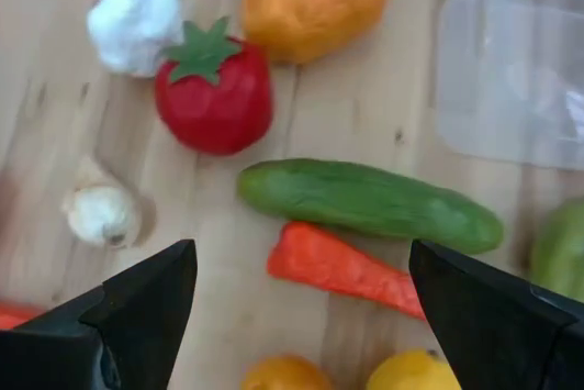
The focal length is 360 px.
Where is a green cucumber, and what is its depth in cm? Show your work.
Location: (369, 200)
Edge pixels: (239, 173), (503, 228)
Size in the image = sqrt((503 - 239)**2 + (228 - 173)**2) = 270 px
Actual size ~ 16.1 cm
Distance from the camera = focal length * actual size / size in the image = 360 * 16.1 / 270 = 21.5 cm
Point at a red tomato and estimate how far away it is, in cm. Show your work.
Location: (215, 88)
Edge pixels: (206, 31), (221, 154)
Size in the image = sqrt((221 - 206)**2 + (154 - 31)**2) = 124 px
Actual size ~ 6.5 cm
Distance from the camera = focal length * actual size / size in the image = 360 * 6.5 / 124 = 18.9 cm
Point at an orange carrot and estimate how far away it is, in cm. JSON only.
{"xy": [344, 268], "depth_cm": 20.4}
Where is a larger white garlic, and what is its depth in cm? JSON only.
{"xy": [134, 26], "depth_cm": 20.0}
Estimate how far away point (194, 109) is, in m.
0.182
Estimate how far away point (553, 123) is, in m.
0.256
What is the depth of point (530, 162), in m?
0.250
